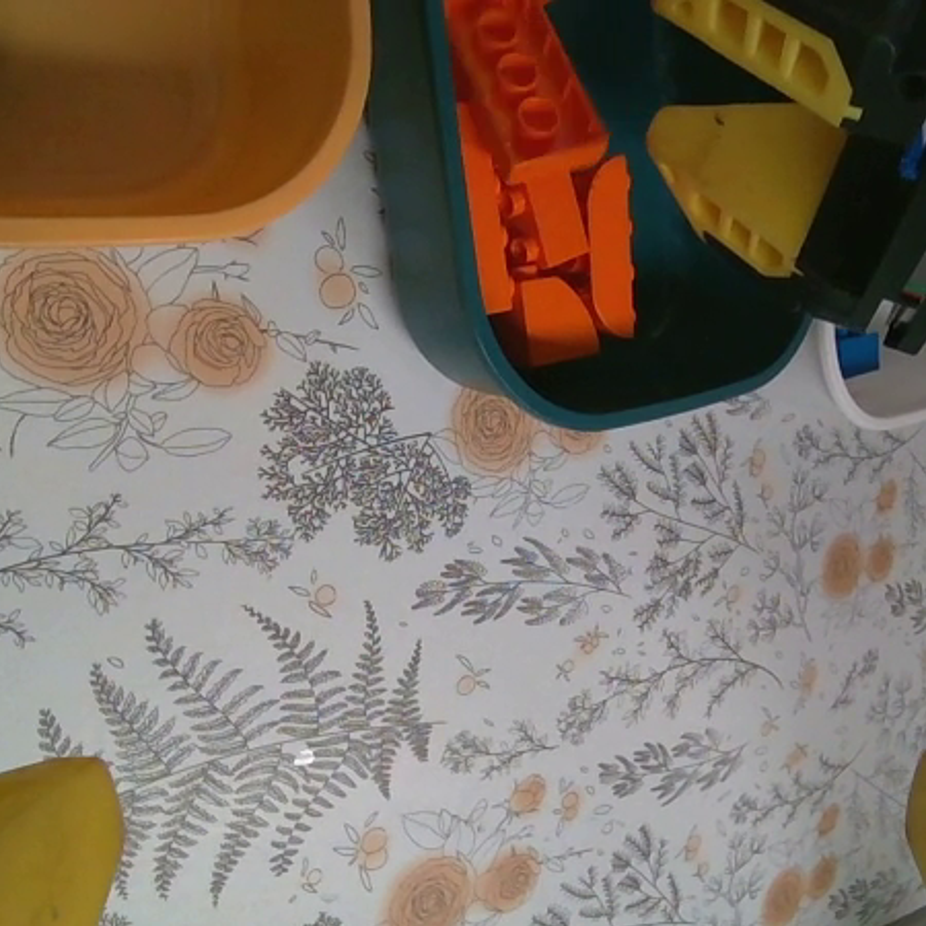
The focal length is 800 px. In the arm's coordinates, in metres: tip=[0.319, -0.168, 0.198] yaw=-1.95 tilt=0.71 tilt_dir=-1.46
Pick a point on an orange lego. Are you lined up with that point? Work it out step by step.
Orange lego: pixel (542, 122)
Where the gripper would land if it went straight down: (147, 549)
Error right in the picture ~ 0.116 m
Error up in the picture ~ 0.128 m
Picture right, in the arm's axes = (cos(yaw), sin(yaw)) = (cos(-1.95), sin(-1.95)) = (-0.370, -0.929)
Picture up, in the arm's axes = (-sin(yaw), cos(yaw)) = (0.929, -0.370)
Move = error right * picture right + error up * picture up = 0.116 * (-0.370, -0.929) + 0.128 * (0.929, -0.370) = (0.076, -0.155) m
New position = tip + move = (0.319, -0.168) + (0.076, -0.155) = (0.395, -0.323) m
Length of the move = sqrt(0.076**2 + (-0.155)**2) = 0.173 m
Lined up (within 0.02 m)? 0.173 >= 0.02, so no
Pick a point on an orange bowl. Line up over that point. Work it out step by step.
Orange bowl: pixel (130, 122)
Where the gripper would land if it went straight down: (147, 549)
Error right in the picture ~ 0.003 m
Error up in the picture ~ 0.120 m
Picture right, in the arm's axes = (cos(yaw), sin(yaw)) = (cos(-1.95), sin(-1.95)) = (-0.370, -0.929)
Picture up, in the arm's axes = (-sin(yaw), cos(yaw)) = (0.929, -0.370)
Move = error right * picture right + error up * picture up = 0.003 * (-0.370, -0.929) + 0.120 * (0.929, -0.370) = (0.110, -0.047) m
New position = tip + move = (0.319, -0.168) + (0.110, -0.047) = (0.429, -0.215) m
Length of the move = sqrt(0.110**2 + (-0.047)**2) = 0.120 m
Lined up to begin with (within 0.02 m)? 0.120 >= 0.02, so no
